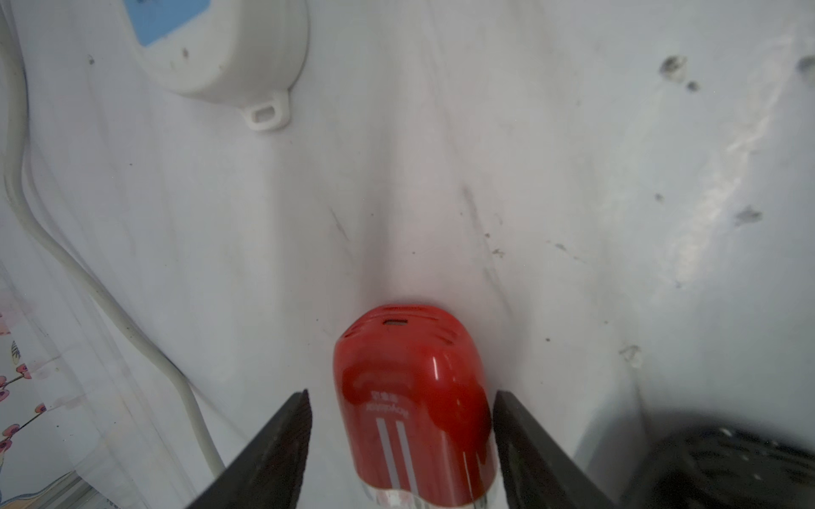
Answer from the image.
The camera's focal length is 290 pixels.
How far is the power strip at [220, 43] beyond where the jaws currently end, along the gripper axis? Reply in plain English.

Roughly 2.8cm ahead of the tips.

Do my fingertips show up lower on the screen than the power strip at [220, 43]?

Yes.

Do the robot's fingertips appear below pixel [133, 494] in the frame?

No.

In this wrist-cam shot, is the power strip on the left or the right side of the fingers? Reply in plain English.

That's left.

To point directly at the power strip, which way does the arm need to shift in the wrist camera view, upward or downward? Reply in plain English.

Head up to aim at the power strip.

